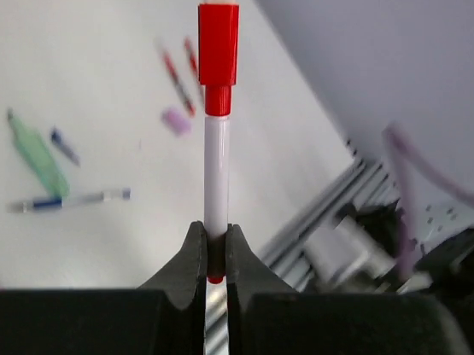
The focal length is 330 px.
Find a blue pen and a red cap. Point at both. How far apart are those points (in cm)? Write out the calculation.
Blue pen: pixel (63, 147), depth ≈ 41.6 cm
Red cap: pixel (219, 19), depth ≈ 9.9 cm
Offset across the image ≈ 20.1 cm
Depth offset = 41.6 - 9.9 = 31.7 cm
Total distance = √(offset across the image² + depth offset²) = √(20.1² + 31.7²) = 37.5 cm
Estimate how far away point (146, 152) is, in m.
0.48
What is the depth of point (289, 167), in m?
0.65
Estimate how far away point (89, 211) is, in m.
0.41
